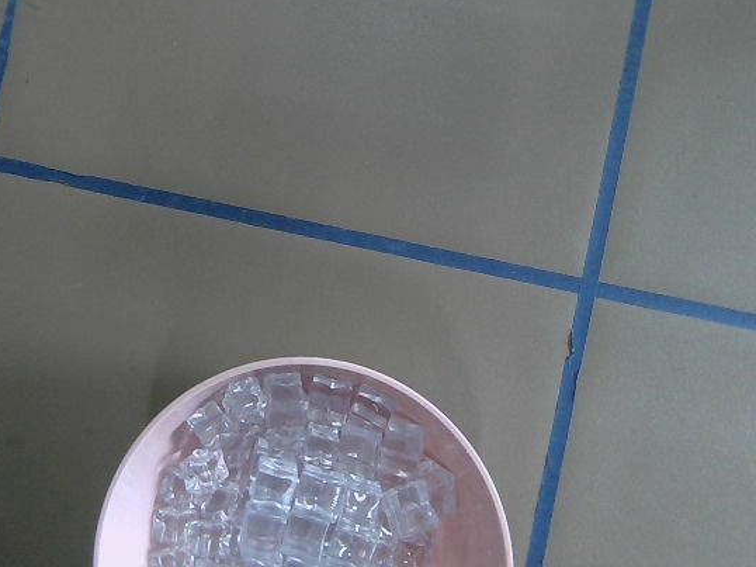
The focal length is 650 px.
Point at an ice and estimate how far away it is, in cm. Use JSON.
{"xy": [308, 528], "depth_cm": 35.2}
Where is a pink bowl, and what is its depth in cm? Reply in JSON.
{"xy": [472, 538], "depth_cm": 34.1}
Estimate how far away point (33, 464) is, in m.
0.42
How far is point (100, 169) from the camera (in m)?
0.43
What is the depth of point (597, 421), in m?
0.41
